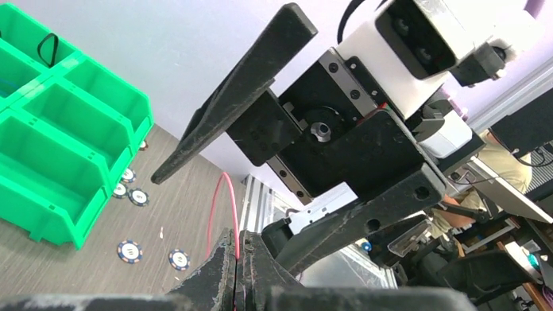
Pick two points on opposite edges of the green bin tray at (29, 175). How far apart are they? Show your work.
Real span ≈ 14.3 cm
Opposite edges: (6, 219), (51, 126)
Span in pixels = √((51 - 6)² + (219 - 126)²) = 103 px
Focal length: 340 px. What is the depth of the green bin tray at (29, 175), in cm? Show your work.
Distance from the camera = focal length × real span / span in pixels = 340 × 14.3 / 103 = 47.2 cm
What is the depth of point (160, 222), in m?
0.63
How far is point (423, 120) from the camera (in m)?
0.30
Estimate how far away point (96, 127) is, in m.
0.61
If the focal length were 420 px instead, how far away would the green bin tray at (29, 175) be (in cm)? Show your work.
Distance from the camera = focal length × real span / span in pixels = 420 × 14.3 / 103 = 58.3 cm
